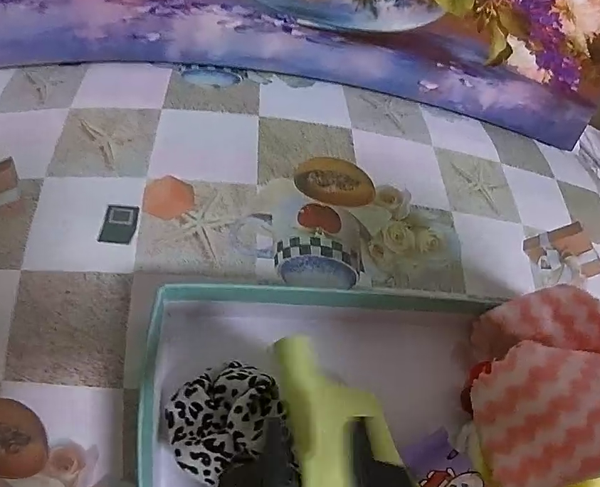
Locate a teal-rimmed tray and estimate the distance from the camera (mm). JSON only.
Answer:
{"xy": [151, 372], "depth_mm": 174}

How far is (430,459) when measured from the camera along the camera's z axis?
17.9 cm

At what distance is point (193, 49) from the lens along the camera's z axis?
301 millimetres

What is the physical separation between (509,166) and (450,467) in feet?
0.86

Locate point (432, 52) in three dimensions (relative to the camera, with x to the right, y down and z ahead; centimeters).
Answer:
(10.3, -15.8, 31.8)

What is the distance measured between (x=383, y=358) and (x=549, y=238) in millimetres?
192

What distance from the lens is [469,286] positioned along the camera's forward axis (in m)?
0.27

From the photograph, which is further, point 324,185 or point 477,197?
point 477,197

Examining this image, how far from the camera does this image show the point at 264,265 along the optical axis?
0.785 ft

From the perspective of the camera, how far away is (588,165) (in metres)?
0.40

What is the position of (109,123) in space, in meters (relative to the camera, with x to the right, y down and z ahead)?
(-0.126, -0.084, 0.265)

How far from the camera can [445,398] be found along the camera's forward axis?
0.22 metres

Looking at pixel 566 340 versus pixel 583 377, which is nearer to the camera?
pixel 583 377

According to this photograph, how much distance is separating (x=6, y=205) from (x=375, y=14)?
28.2cm

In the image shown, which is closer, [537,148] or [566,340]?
[566,340]

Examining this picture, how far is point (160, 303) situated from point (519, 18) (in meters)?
0.34

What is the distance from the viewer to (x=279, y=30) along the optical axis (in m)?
0.30

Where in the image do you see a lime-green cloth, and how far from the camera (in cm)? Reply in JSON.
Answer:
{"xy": [322, 471], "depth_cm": 13.2}

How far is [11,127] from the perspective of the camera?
0.816 ft

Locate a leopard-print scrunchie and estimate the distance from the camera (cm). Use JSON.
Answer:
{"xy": [219, 420], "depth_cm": 17.0}
